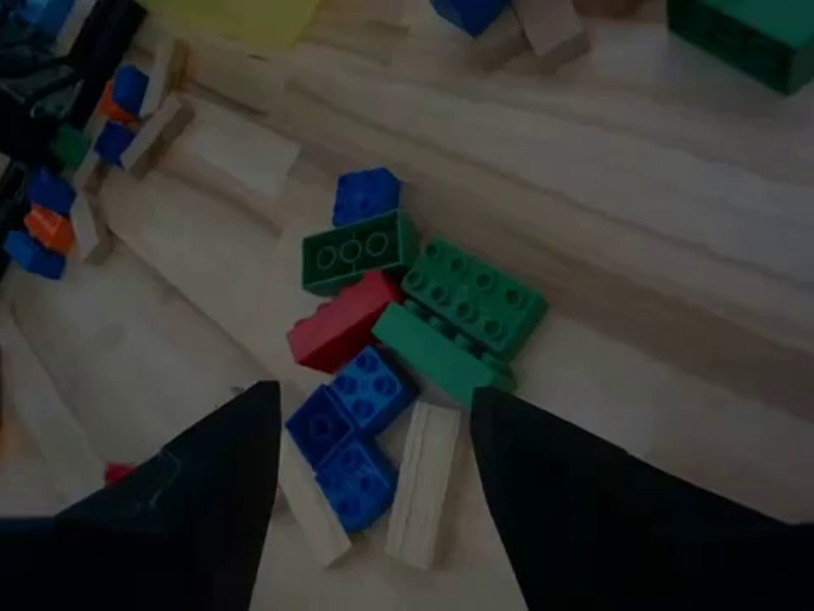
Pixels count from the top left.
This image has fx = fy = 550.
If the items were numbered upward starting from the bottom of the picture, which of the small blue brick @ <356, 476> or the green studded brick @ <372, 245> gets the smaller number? the small blue brick
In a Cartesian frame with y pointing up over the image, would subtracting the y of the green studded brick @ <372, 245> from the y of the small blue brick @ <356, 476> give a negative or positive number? negative
